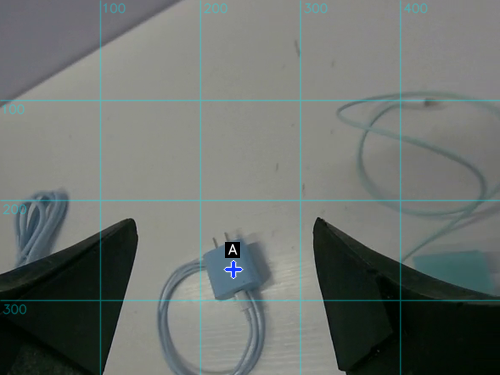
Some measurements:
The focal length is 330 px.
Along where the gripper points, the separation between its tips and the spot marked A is 5.6 cm.
